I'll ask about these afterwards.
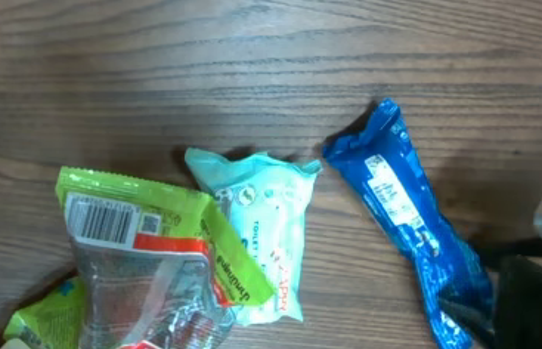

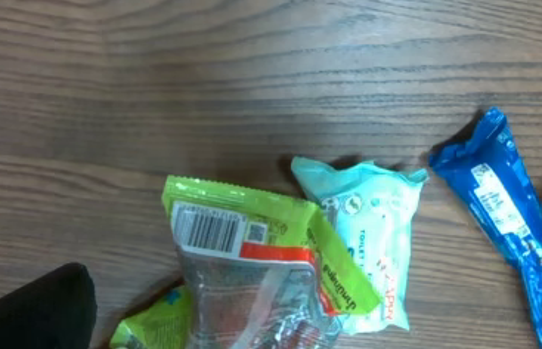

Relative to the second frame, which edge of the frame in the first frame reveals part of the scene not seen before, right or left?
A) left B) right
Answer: B
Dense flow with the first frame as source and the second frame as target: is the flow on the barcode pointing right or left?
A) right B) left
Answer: A
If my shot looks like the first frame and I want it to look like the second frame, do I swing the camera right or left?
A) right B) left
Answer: B
